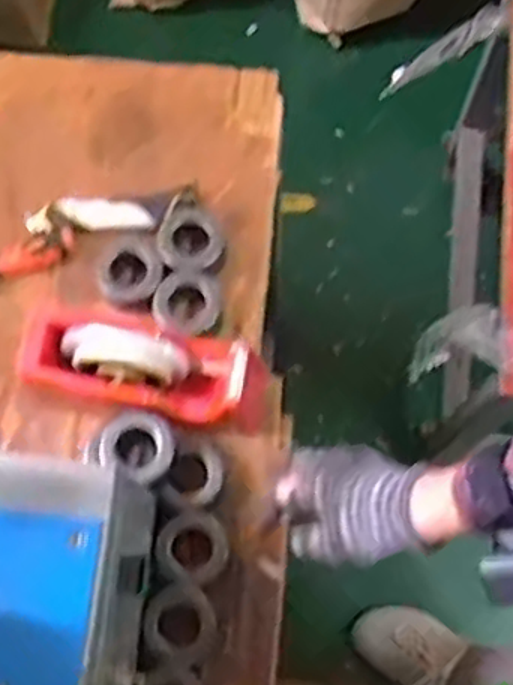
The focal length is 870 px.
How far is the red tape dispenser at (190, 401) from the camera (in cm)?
74.4
